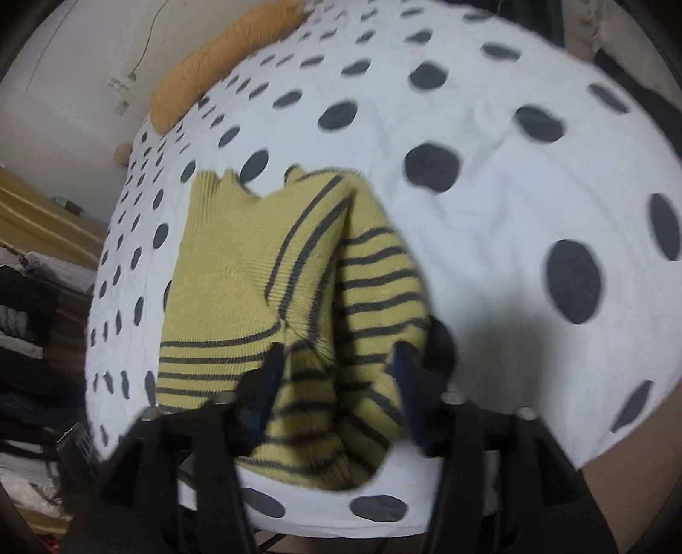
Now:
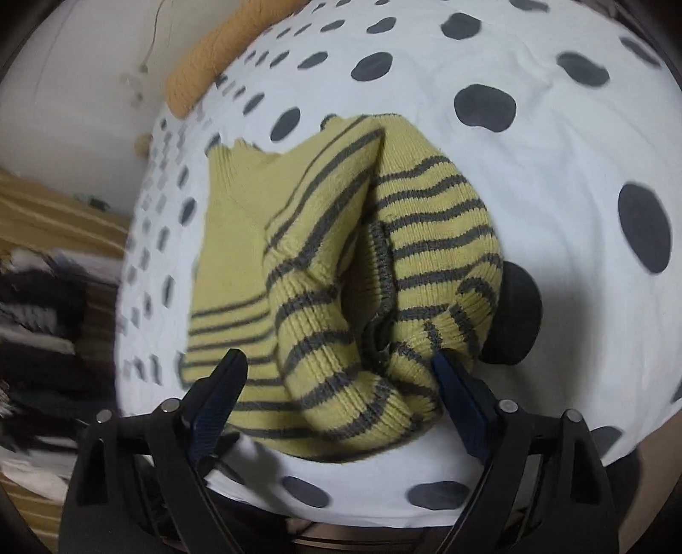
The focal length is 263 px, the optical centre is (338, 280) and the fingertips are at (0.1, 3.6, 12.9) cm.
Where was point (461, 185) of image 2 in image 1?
[397, 255]
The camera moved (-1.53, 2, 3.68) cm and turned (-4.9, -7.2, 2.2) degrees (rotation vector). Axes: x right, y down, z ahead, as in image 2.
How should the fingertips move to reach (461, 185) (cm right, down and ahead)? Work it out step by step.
Match in image 1: (397, 255)
Lens distortion: too large to triangulate
Estimated depth ≈ 15.7 cm
Right of the camera ≈ 8.4 cm
Down from the camera ≈ -6.5 cm
From the fingertips = (right, down, depth) - fingertips = (8.4, -6.5, 15.7) - (0.1, 3.6, 12.9) = (8.3, -10.1, 2.8) cm
Is that point where the fingertips would close? no
